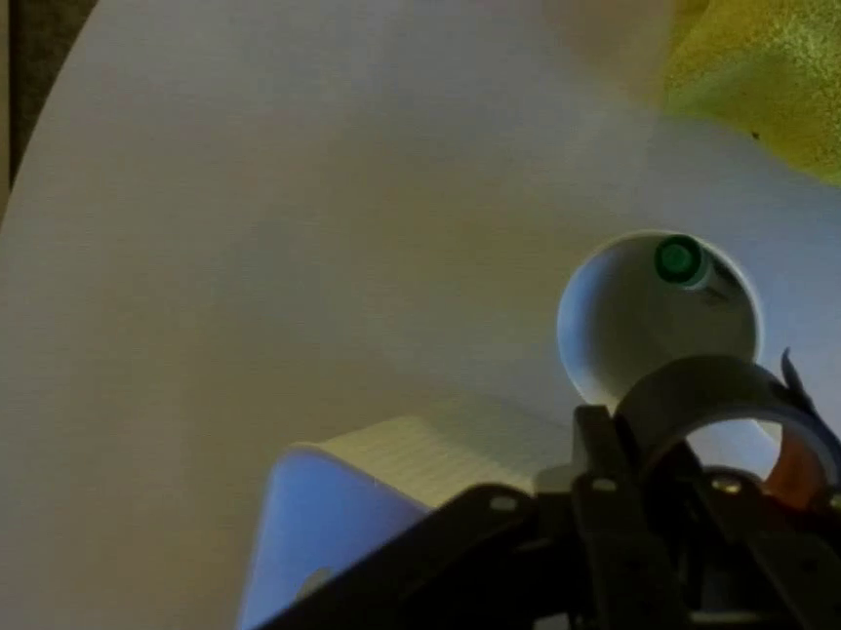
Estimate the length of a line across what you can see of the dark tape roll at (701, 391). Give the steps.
Actual size ~ 4.3 cm
Edge pixels: (615, 415), (821, 420)
Apparent size = sqrt((821 - 615)**2 + (420 - 415)**2) = 206 px
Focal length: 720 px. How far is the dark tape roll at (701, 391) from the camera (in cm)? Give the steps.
Depth = focal length * actual size / apparent size = 720 * 4.3 / 206 = 15.0 cm
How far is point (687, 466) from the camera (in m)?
0.139
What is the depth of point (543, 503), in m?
0.130
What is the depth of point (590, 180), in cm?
39.3
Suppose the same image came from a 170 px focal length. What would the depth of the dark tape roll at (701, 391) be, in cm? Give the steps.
Depth = focal length * actual size / apparent size = 170 * 4.3 / 206 = 3.5 cm
